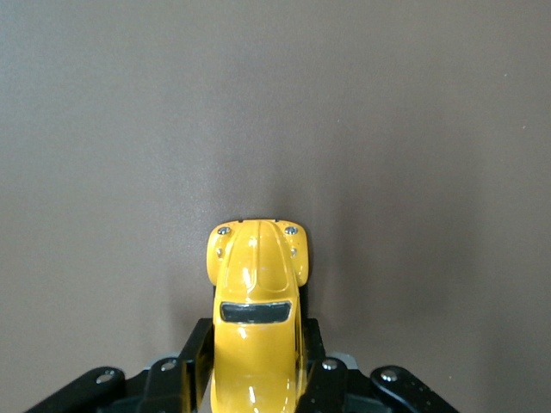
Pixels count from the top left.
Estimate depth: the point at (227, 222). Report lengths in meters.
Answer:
about 0.161m
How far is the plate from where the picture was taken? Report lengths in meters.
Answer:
not found
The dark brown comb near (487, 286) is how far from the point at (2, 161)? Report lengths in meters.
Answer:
dark brown comb not found
